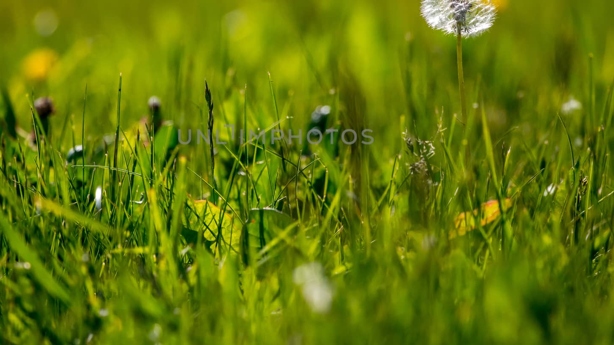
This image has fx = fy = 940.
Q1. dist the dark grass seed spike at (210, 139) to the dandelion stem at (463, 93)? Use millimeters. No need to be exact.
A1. The dark grass seed spike at (210, 139) and the dandelion stem at (463, 93) sit about 148 mm from each other.

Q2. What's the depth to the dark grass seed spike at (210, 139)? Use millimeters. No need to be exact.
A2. Measured from the camera, the dark grass seed spike at (210, 139) is 549 mm away.

